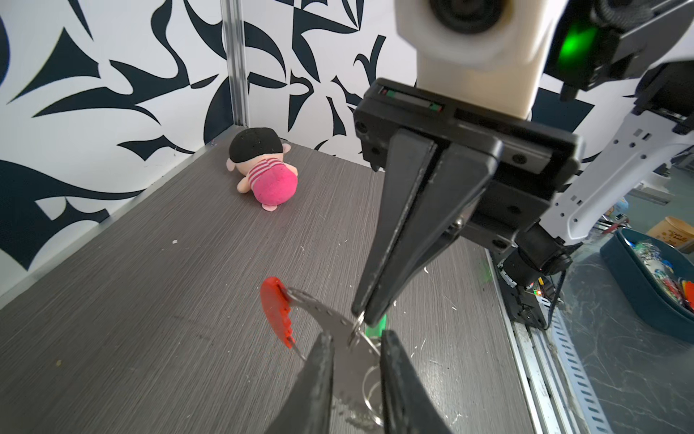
1. Let me know if the pink plush doll at (270, 176) or the green indicator lamp at (578, 41) is nearer to the fingertips.
green indicator lamp
